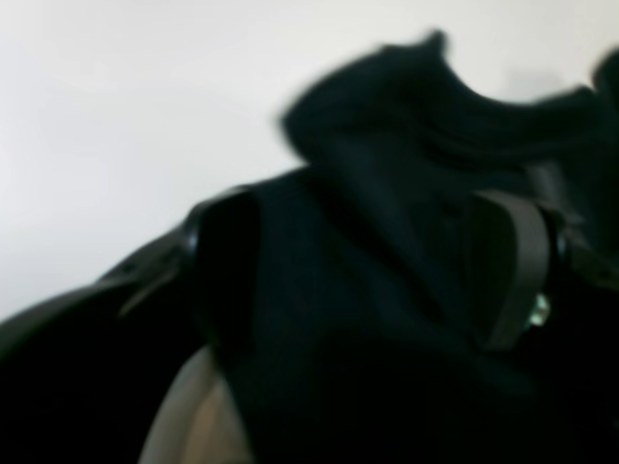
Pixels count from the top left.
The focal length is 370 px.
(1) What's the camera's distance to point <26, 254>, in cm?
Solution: Approximately 11.1 cm
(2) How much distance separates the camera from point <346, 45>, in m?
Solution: Approximately 0.151 m
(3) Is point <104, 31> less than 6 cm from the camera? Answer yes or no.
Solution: No
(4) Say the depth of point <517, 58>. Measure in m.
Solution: Approximately 0.183 m
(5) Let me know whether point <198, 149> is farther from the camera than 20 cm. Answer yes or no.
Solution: No
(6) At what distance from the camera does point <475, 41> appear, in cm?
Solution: Approximately 17.8 cm
